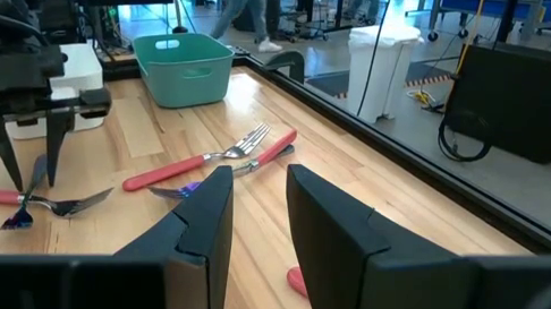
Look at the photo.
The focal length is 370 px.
the red handle at x=159, y=174 distance along gripper axis (m)	0.26
the red handle at x=159, y=174 offset left or right (m; positive means right)	-0.09
